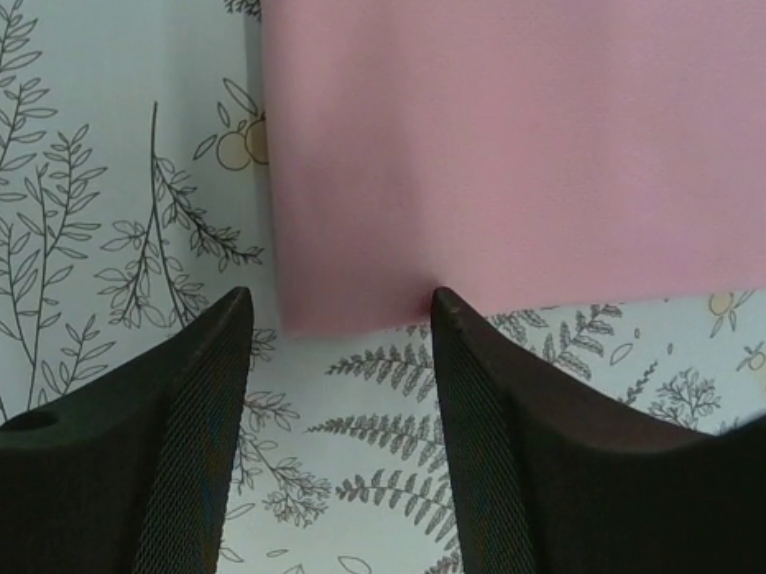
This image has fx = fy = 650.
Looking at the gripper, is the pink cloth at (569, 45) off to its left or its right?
Right.
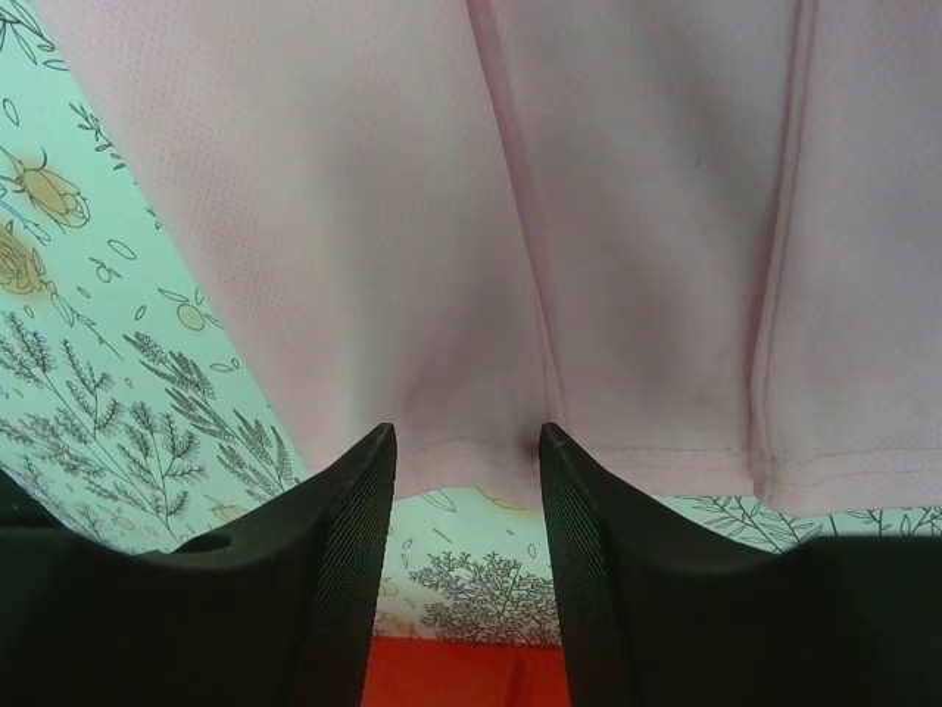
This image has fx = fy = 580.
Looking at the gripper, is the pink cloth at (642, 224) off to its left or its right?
Right.
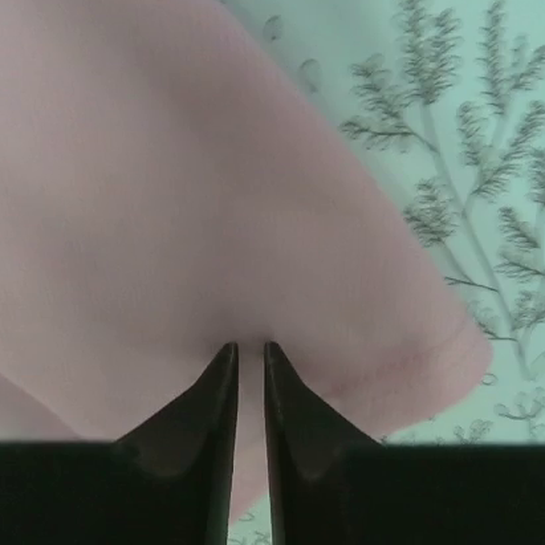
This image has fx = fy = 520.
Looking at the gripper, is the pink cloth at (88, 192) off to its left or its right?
Left.
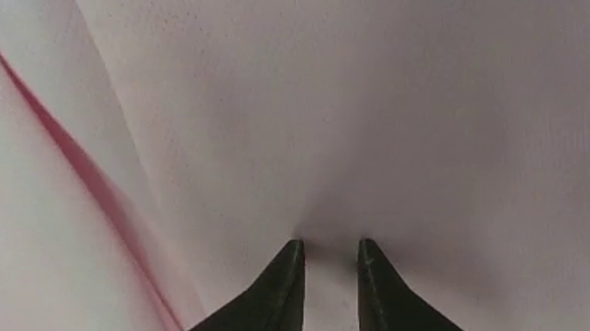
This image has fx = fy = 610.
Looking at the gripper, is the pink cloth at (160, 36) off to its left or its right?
Left.
